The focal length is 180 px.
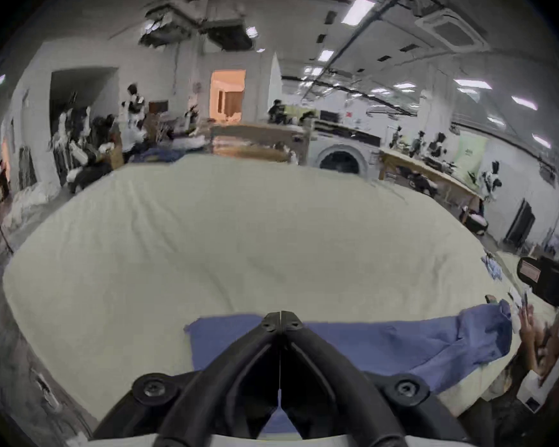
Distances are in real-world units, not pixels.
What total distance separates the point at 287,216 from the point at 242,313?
29.0 centimetres

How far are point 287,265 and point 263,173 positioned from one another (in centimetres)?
53.1

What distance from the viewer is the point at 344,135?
1.23 m

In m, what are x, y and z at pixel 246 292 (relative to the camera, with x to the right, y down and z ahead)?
(-0.051, 0.107, 0.266)

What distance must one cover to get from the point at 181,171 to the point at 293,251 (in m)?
0.61

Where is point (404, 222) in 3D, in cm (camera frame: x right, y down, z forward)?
(46.5, -1.0, 57.5)

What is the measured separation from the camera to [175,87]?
3.98 metres

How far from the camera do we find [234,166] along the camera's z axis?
0.82 meters

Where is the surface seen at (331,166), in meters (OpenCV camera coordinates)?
(0.421, -0.466, 1.405)

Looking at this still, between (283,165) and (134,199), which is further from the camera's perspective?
(283,165)

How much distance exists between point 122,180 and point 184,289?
0.66 meters

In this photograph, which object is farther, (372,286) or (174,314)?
(372,286)

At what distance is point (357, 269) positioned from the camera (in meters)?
0.34

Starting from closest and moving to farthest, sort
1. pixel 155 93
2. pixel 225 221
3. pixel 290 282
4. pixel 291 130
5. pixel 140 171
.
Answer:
pixel 290 282 → pixel 225 221 → pixel 140 171 → pixel 291 130 → pixel 155 93

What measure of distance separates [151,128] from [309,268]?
4754 mm

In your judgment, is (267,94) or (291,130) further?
(267,94)

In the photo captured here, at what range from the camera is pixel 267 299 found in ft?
0.86

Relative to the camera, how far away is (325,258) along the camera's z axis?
36.1 cm

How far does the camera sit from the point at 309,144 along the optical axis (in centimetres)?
129.4

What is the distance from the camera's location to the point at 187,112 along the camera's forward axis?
2.79 m

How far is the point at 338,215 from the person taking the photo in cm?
52.7

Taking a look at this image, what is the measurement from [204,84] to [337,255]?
6.82m

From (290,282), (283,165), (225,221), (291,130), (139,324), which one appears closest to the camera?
(139,324)
